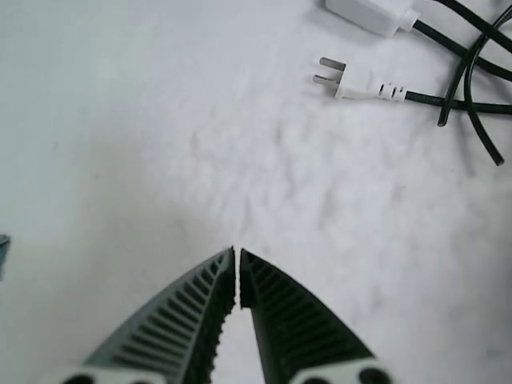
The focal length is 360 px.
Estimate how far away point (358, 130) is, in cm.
20.4
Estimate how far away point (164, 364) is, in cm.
7.7
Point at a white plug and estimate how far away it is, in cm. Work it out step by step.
Location: (381, 16)
Edges: (344, 18), (418, 18)
Apparent span = 418 - 344 = 74 px
True span: about 4.3 cm
Depth = focal length * true span / apparent span = 360 * 4.3 / 74 = 20.9 cm
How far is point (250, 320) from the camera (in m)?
0.179
